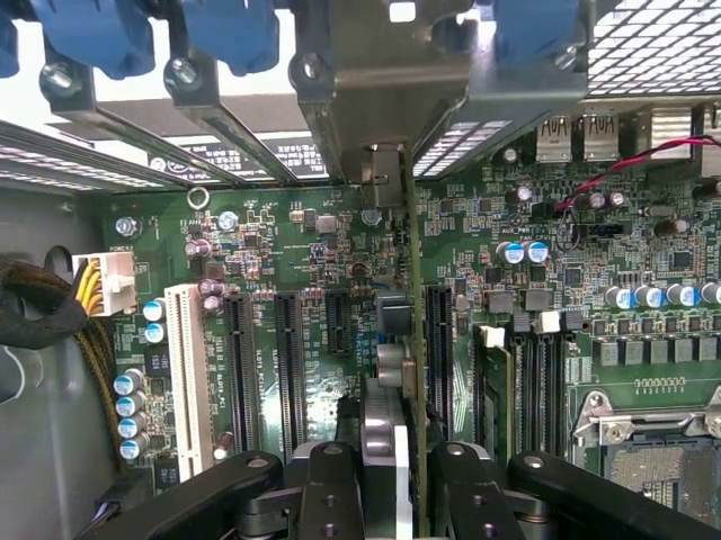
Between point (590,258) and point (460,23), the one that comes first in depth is point (460,23).
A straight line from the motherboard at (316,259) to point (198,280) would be 2 inches long.
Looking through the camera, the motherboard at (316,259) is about 7 inches away.
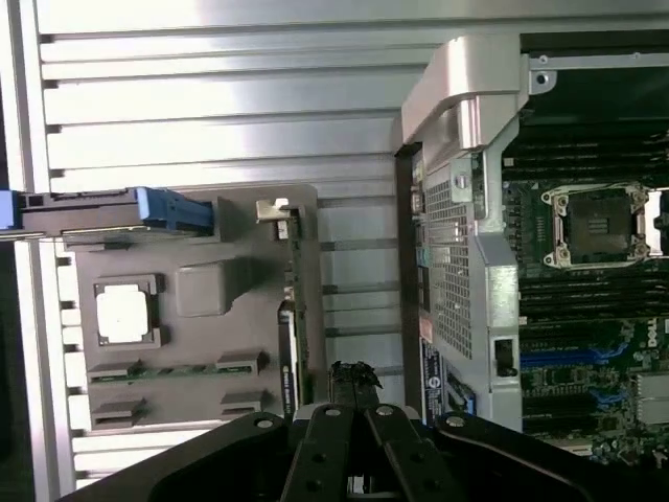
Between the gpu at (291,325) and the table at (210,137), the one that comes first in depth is the gpu.
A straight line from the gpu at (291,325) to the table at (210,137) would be 8 inches long.
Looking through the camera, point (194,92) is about 15 inches away.
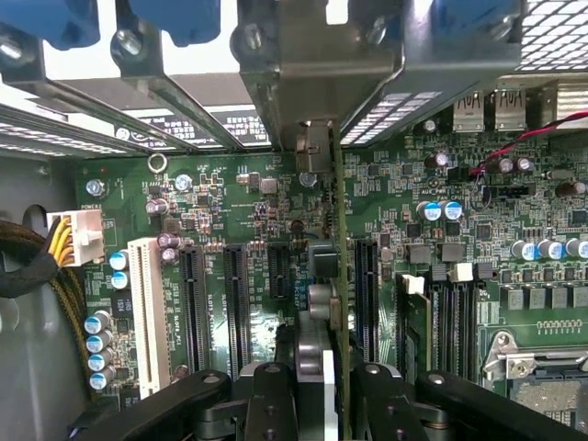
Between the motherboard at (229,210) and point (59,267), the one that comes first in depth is point (59,267).
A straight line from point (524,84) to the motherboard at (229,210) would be 5 inches long.
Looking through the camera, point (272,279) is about 7 inches away.
